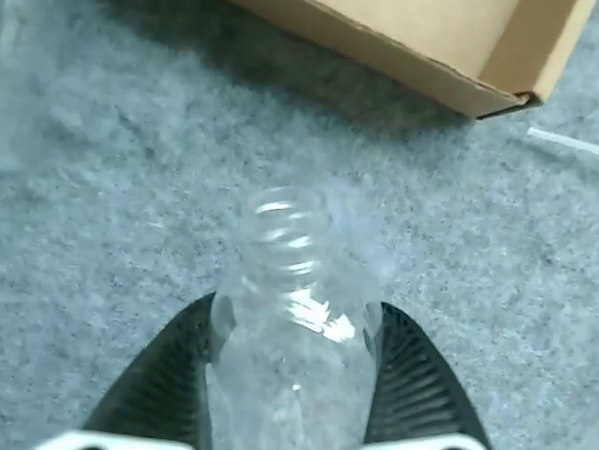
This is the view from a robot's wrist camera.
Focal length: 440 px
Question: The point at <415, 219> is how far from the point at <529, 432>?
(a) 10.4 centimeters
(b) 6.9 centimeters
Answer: (a) 10.4 centimeters

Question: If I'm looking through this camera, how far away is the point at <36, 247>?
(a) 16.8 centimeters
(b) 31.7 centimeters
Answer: (a) 16.8 centimeters

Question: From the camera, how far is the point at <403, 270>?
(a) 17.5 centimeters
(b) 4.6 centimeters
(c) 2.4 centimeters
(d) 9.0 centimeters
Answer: (a) 17.5 centimeters

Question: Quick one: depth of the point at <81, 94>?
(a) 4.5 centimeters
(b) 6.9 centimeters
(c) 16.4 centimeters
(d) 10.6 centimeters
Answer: (c) 16.4 centimeters

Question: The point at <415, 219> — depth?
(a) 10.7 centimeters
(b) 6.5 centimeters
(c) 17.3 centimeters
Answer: (c) 17.3 centimeters

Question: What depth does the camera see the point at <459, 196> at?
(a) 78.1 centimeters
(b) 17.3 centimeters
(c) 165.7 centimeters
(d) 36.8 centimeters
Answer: (b) 17.3 centimeters

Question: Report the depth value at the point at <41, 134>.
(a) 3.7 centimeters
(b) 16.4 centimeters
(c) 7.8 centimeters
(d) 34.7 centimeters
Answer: (b) 16.4 centimeters

